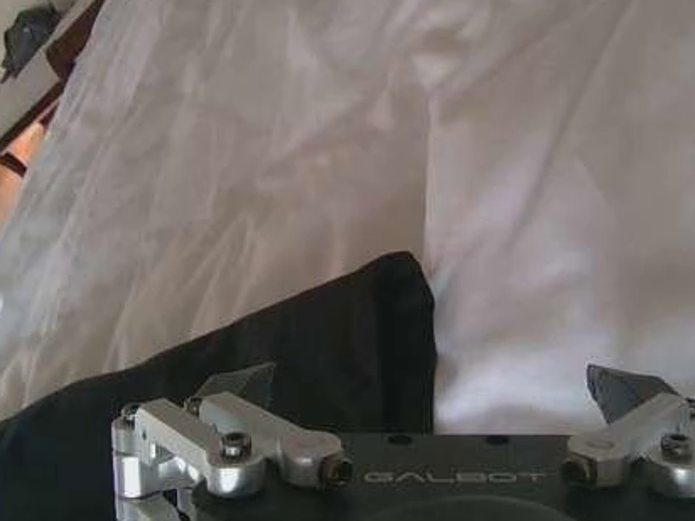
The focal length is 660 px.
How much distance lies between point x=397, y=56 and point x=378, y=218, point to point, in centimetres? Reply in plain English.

Straight-line distance, point x=397, y=56 to point x=378, y=218: 13.6 cm.

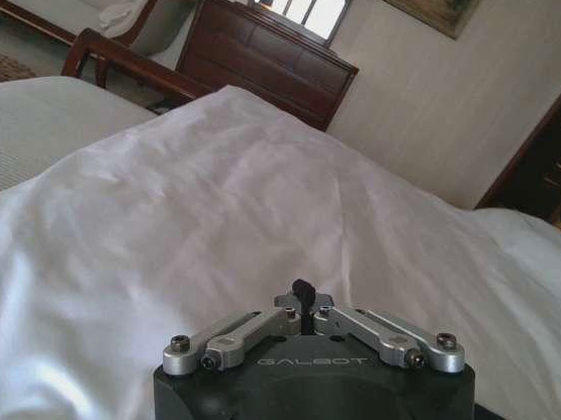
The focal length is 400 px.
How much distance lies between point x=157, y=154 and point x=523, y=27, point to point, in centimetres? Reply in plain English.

Straight-line distance, point x=157, y=154 to point x=523, y=27: 330.6 cm.

